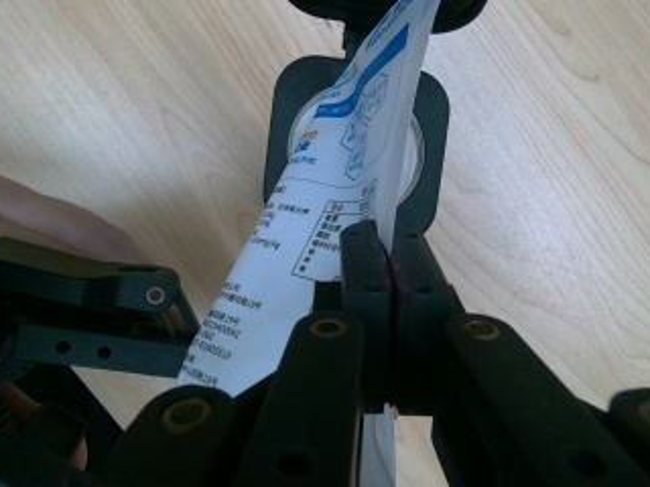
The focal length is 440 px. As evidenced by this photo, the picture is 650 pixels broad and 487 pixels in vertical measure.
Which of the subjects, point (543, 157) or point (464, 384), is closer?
point (464, 384)

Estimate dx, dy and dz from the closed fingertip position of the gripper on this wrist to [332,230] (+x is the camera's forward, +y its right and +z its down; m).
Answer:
(0.022, -0.011, -0.011)

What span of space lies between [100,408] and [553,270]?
0.993 ft

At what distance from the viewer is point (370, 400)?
0.08 meters

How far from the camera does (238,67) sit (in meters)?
0.26

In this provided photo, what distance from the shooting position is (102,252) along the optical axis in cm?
17.3

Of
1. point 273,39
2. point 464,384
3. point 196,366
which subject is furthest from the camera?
point 273,39

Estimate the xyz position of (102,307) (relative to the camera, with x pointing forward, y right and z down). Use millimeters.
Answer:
(125, -62, 18)

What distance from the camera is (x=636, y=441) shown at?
0.173ft

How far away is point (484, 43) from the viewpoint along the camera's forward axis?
258 millimetres

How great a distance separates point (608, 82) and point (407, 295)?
263mm

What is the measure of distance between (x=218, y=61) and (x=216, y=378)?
0.670ft

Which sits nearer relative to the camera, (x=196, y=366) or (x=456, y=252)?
(x=196, y=366)

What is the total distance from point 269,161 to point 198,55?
118mm

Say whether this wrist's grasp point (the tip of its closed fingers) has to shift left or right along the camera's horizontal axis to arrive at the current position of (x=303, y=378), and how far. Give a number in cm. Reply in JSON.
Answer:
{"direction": "left", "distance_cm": 1.6}

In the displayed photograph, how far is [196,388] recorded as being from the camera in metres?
0.06

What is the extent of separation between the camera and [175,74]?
25.8 cm

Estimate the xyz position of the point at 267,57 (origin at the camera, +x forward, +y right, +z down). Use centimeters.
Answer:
(25.8, -3.3, -10.8)

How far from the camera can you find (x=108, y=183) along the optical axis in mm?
263

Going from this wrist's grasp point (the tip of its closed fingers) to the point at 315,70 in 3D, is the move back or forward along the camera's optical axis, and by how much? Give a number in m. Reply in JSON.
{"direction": "forward", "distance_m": 0.067}

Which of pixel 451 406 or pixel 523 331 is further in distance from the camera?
pixel 523 331

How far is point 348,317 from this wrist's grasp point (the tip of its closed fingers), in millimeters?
38

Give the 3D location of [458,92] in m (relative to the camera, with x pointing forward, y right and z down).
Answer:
(0.260, 0.080, -0.090)

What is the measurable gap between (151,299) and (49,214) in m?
0.07

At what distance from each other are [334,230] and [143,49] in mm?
195

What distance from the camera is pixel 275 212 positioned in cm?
14.7

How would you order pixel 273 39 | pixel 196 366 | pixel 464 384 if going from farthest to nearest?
1. pixel 273 39
2. pixel 196 366
3. pixel 464 384
